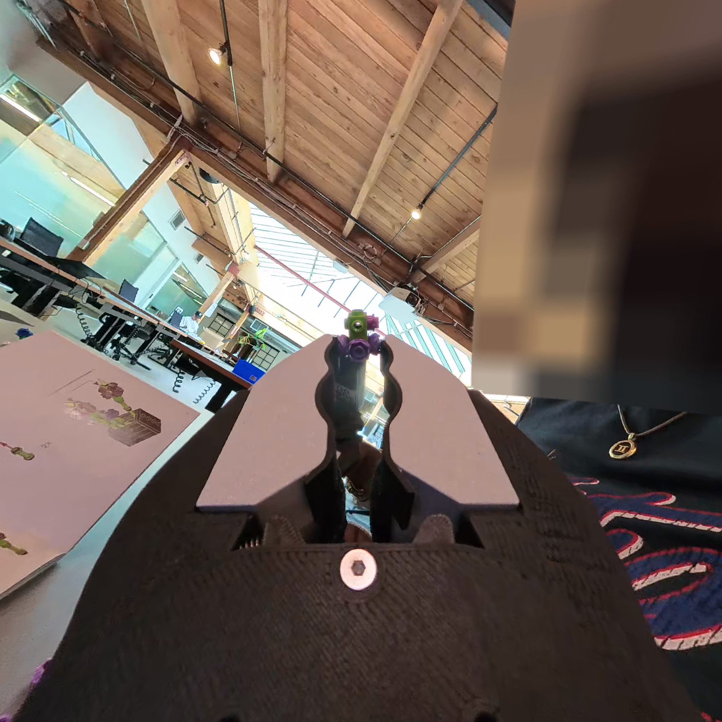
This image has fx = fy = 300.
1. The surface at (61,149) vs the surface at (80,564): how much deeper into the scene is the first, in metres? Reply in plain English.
The depth gap between the surface at (80,564) and the farther surface at (61,149) is 3.90 meters.
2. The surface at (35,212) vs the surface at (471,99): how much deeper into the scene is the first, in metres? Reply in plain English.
The depth gap between the surface at (471,99) and the farther surface at (35,212) is 1.63 meters.
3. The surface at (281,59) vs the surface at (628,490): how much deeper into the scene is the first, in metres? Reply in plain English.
The depth gap between the surface at (628,490) and the farther surface at (281,59) is 2.63 meters.
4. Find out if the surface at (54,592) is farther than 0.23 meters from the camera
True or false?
False.
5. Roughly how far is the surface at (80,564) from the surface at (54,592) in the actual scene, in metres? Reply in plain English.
From the surface at (80,564) to the surface at (54,592) it is 0.02 meters.
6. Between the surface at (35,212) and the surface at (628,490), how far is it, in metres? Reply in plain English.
Between the surface at (628,490) and the surface at (35,212), the distance is 6.19 meters.
